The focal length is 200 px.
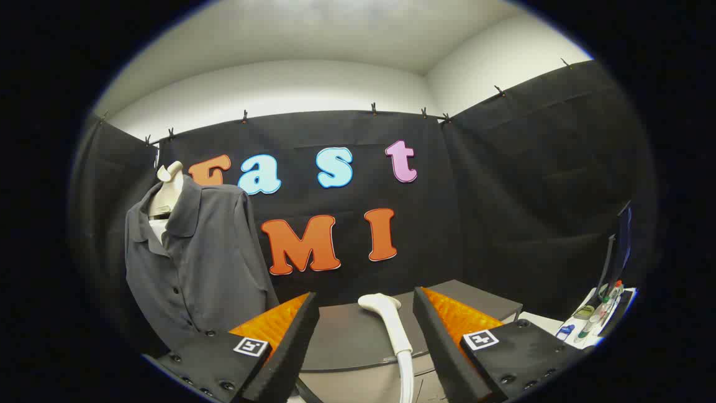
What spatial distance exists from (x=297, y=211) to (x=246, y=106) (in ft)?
3.678

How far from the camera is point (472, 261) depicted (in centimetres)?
120.5

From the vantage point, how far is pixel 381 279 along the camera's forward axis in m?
1.134

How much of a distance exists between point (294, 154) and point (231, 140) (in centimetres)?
44.5

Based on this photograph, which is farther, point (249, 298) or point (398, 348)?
point (249, 298)

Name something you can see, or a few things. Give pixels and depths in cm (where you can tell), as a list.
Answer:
- grey table (351,343): 34.1 cm
- white garment steamer (392,331): 33.9 cm
- raised grey box (479,297): 44.1 cm
- pale mannequin bust (167,190)
- dark grey polo shirt (199,253): 32.3 cm
- dark screen (618,247)

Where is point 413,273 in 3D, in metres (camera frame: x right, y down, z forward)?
(0.352, 0.524, 1.186)

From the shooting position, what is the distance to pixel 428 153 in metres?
1.364

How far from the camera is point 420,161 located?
1335 mm

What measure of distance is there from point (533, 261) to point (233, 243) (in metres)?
1.321

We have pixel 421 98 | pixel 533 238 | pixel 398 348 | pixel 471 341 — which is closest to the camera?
pixel 471 341

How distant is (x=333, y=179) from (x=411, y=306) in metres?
0.877

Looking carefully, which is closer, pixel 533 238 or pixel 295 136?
pixel 533 238

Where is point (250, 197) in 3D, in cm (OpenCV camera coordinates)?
(-59.5, -3.0, 101.9)

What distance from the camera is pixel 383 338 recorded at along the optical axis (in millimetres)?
354

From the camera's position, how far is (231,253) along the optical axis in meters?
0.349

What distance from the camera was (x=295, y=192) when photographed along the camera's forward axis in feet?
3.579

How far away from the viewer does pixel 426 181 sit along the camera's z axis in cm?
132.0
